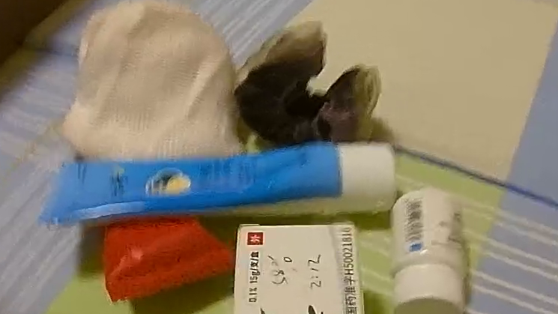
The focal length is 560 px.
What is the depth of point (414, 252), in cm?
19.3
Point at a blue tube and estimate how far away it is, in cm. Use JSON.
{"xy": [94, 188], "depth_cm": 21.7}
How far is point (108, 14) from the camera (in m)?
0.24
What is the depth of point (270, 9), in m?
0.33
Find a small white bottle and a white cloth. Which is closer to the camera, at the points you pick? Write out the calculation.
Small white bottle: at (427, 219), depth ≈ 19.9 cm
White cloth: at (156, 70), depth ≈ 23.8 cm
Compare the depths: 19.9 < 23.8
Closer to the camera: small white bottle
